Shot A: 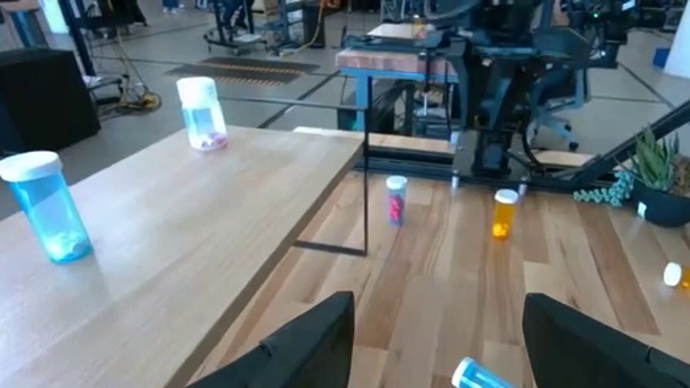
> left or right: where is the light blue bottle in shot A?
left
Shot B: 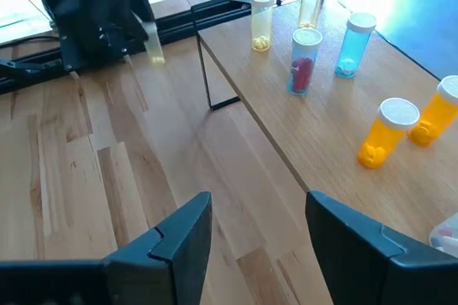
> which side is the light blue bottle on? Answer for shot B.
right
